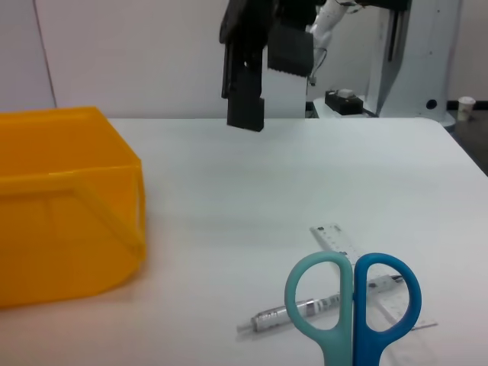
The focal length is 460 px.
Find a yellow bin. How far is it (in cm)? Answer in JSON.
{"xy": [72, 186], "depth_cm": 32.1}
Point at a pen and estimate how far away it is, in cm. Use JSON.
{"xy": [273, 318], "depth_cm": 35.0}
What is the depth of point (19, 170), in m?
0.445
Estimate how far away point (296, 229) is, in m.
0.467
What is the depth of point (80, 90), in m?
0.737
